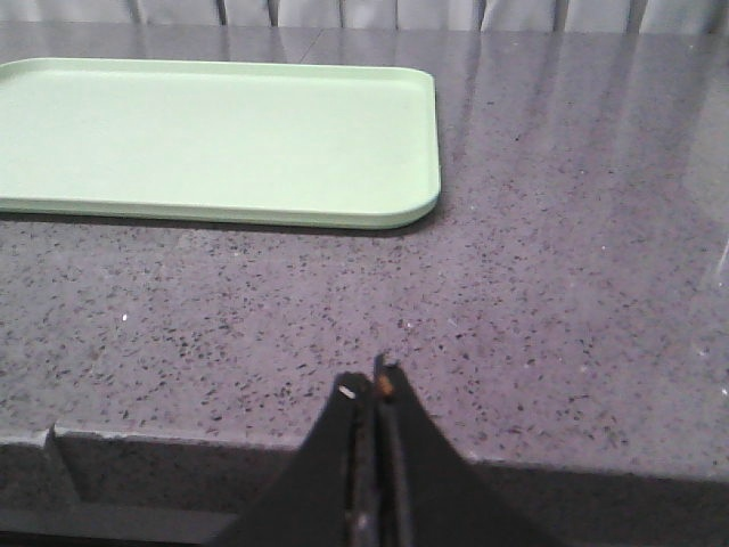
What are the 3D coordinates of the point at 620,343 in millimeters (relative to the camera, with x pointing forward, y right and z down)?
(216, 99, 32)

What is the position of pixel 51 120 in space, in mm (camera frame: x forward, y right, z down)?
(410, -224, -101)

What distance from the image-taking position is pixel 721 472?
16.8 centimetres

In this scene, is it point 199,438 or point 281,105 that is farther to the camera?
point 281,105

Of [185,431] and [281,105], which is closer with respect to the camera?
[185,431]

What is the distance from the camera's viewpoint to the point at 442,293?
0.794 ft

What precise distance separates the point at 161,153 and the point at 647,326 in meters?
0.29

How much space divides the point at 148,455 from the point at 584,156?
0.31 m

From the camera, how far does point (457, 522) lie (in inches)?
2.54

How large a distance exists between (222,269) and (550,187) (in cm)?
19.4

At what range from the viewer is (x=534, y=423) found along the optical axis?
0.18 meters

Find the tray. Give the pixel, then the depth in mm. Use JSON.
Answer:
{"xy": [206, 138], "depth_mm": 382}

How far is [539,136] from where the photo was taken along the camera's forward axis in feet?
1.30

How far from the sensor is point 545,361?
0.21 m

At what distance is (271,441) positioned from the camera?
0.18m

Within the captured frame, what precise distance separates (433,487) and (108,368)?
0.17 m

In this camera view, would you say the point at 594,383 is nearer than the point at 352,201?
Yes

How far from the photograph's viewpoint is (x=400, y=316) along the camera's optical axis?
0.23m
